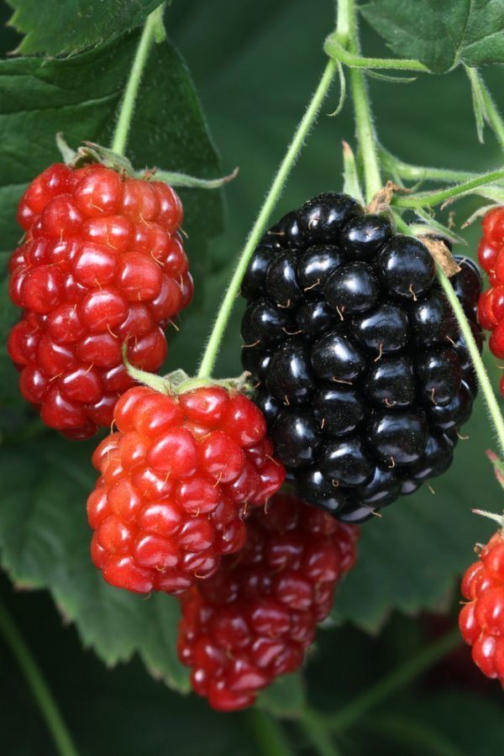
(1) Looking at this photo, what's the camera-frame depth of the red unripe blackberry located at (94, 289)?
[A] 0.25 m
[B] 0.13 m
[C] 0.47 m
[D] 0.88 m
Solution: B
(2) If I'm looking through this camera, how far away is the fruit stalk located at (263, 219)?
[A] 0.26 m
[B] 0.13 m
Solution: B
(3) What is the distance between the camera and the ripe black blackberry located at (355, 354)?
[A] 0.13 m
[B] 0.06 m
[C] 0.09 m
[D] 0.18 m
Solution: A
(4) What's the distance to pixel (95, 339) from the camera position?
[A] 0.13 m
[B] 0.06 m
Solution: A
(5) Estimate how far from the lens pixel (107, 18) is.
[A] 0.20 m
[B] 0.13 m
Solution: B
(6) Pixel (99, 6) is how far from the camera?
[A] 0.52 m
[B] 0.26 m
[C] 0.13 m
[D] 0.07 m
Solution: C
